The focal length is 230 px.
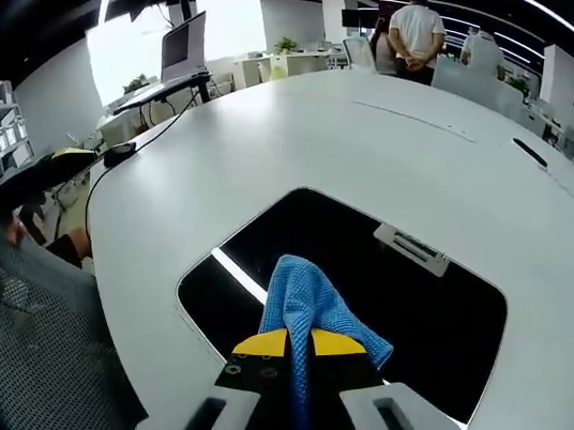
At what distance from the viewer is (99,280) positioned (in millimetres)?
169

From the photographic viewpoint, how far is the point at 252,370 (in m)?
0.07

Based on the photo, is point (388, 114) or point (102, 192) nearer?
point (102, 192)

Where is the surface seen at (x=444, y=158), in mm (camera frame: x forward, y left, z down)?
(258, -225, -85)

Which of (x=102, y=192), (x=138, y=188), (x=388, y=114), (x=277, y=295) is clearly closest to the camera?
(x=277, y=295)

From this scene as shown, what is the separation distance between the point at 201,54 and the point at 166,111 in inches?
85.58

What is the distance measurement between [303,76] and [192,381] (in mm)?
1028

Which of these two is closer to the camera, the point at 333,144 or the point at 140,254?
the point at 140,254

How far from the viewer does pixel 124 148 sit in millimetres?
417

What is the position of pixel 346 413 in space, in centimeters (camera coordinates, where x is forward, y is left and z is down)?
(4.3, -1.7, 5.5)

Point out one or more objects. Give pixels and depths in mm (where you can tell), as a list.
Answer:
- dark mirror (337, 290)
- cable (90, 194)
- blue cleaning cloth (308, 301): 111 mm
- mesh chair (33, 366)

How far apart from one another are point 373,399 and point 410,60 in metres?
1.97

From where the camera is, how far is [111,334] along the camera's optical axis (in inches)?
4.97

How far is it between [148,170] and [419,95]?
29.86 inches

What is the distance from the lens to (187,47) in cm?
60.1

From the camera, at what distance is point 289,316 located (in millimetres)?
106

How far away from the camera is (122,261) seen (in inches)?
7.27

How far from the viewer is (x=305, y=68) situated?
3343mm
